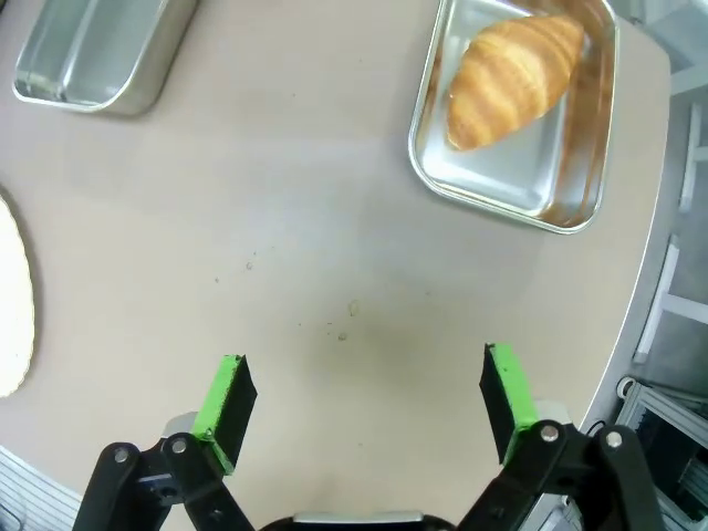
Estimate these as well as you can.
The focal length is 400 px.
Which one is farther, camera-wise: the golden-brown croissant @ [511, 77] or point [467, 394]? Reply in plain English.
In terms of distance to the camera, between the golden-brown croissant @ [511, 77] and point [467, 394] the larger belongs to point [467, 394].

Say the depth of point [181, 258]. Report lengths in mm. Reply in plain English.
The depth of point [181, 258] is 260 millimetres.

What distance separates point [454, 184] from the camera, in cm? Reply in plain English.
The distance between the lens and point [454, 184] is 25.5 centimetres.

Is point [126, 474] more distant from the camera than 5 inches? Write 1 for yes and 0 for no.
0

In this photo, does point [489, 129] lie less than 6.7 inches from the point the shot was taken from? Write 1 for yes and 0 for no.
0

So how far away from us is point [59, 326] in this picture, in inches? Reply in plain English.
The camera sees point [59, 326] at a depth of 10.5 inches.

